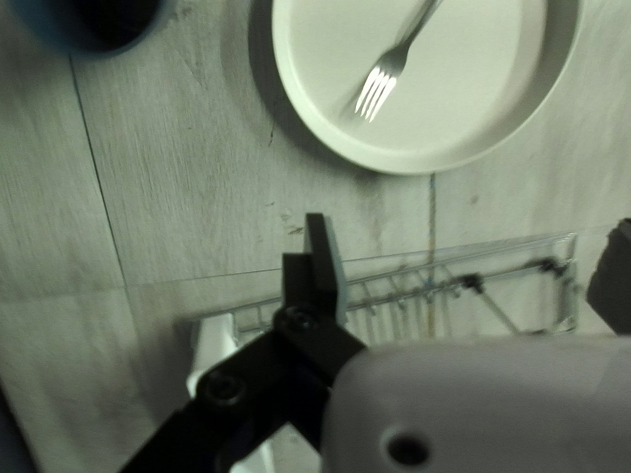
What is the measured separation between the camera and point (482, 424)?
0.07 meters

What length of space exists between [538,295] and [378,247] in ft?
0.71

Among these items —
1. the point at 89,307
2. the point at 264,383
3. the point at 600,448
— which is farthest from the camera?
the point at 89,307

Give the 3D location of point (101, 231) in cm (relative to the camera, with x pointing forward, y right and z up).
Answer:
(45.0, -21.1, 0.5)

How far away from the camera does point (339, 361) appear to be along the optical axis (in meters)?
0.10

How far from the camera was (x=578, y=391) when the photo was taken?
75 mm

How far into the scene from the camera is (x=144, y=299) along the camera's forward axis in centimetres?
48.2

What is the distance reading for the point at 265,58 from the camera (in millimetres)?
437

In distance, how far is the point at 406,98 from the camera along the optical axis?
47.7 cm

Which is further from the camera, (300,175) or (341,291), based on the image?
(300,175)

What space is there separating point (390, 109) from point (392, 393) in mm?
435

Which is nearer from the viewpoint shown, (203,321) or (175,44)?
(175,44)

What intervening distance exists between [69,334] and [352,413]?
488mm

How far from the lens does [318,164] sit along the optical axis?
0.48 m

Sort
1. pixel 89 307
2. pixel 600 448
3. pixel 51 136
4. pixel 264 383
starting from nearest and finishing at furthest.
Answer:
pixel 600 448 < pixel 264 383 < pixel 51 136 < pixel 89 307

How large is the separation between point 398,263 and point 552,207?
0.19m

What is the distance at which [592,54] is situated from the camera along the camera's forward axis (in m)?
0.51

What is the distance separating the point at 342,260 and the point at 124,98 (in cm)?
27.5

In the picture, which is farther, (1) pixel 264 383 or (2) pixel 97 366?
(2) pixel 97 366

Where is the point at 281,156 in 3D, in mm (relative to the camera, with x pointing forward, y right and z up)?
(469, -34, 80)

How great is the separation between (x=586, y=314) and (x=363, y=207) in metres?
0.33

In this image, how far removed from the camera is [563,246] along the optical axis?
57.9 centimetres

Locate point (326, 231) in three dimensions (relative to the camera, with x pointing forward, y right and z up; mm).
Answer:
(132, 3, 1)
